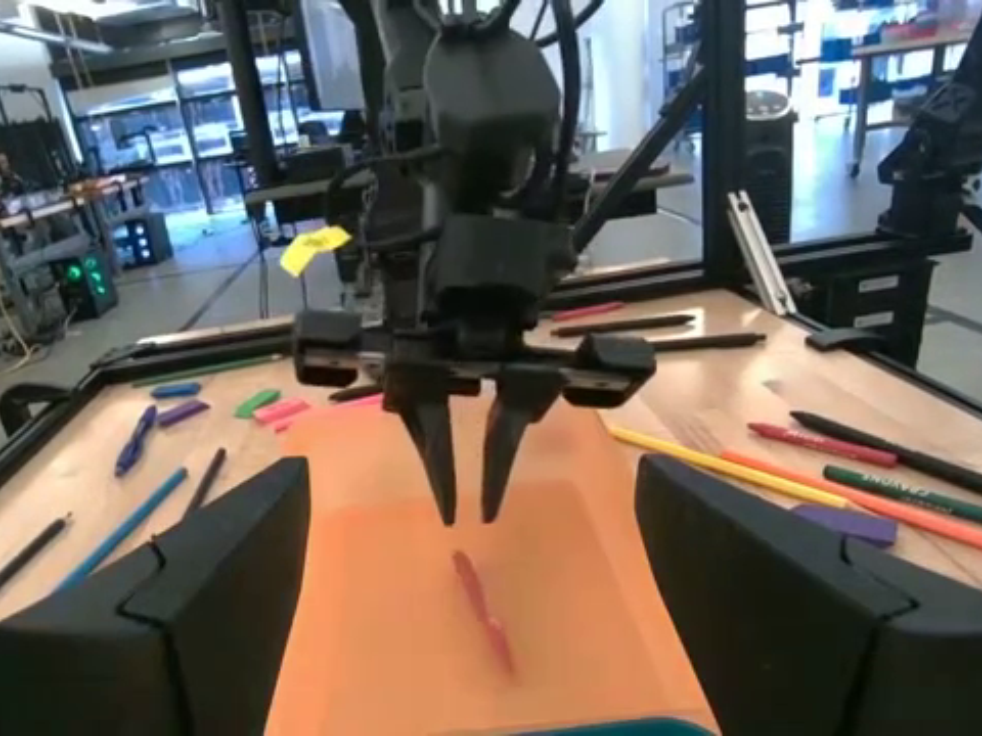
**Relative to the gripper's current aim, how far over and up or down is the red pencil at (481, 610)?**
Right: 0.9 inches, then down: 6.7 inches

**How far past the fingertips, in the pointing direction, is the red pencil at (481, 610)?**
6.9 inches

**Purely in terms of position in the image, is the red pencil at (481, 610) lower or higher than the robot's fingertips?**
Lower

